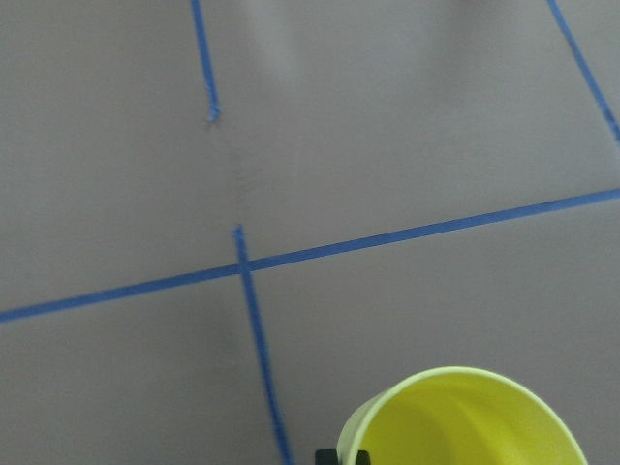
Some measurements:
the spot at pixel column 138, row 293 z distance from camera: 385 mm
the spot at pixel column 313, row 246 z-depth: 402 mm
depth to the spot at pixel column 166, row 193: 412 mm
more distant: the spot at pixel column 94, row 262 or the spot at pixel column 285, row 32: The spot at pixel column 285, row 32
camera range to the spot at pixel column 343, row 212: 413 mm
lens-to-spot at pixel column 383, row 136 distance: 438 mm
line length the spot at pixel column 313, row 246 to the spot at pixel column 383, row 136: 131 mm
